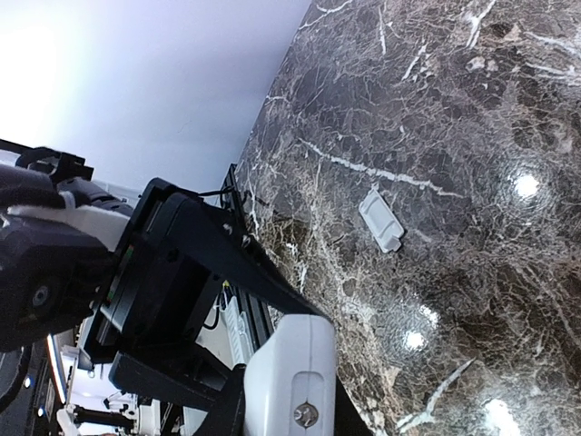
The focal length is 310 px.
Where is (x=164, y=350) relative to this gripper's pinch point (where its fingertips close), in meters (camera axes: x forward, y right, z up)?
(0.052, -0.062, -0.017)

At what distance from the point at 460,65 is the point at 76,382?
12.805 feet

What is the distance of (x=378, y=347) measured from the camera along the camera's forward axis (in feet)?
0.666

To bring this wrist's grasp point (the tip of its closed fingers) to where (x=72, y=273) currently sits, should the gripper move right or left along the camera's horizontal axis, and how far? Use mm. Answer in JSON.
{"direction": "left", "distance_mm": 65}

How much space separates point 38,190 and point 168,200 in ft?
0.194

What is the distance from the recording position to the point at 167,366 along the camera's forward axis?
0.416ft

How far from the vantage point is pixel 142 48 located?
1.771 ft

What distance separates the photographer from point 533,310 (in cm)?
11.3

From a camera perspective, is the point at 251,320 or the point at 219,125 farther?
the point at 219,125

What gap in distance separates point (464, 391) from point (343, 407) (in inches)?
4.47

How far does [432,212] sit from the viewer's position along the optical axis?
190mm

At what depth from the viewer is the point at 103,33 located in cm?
49.6

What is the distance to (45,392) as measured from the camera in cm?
351.4

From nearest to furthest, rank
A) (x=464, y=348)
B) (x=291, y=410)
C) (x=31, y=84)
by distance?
(x=291, y=410)
(x=464, y=348)
(x=31, y=84)

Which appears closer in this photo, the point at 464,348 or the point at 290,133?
the point at 464,348

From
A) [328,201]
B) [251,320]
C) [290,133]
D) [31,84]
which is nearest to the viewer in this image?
[328,201]

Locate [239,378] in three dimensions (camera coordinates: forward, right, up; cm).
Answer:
(7.9, -1.2, -4.5)

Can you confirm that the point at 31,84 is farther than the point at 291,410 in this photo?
Yes

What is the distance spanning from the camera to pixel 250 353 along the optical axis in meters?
0.379

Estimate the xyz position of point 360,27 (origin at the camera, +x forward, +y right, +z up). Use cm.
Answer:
(32.8, 9.8, 23.7)

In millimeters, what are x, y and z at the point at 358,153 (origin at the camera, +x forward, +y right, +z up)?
(285, 72, 62)

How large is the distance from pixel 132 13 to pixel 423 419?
757 mm

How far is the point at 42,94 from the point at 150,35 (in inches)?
11.33

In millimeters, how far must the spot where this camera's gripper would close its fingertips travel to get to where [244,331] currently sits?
342

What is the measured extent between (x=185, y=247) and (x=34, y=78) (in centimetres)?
71.2

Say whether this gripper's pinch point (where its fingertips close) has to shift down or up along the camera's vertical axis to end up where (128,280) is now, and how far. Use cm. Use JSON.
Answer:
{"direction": "up", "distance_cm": 2.4}

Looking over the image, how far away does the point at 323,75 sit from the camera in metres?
0.392
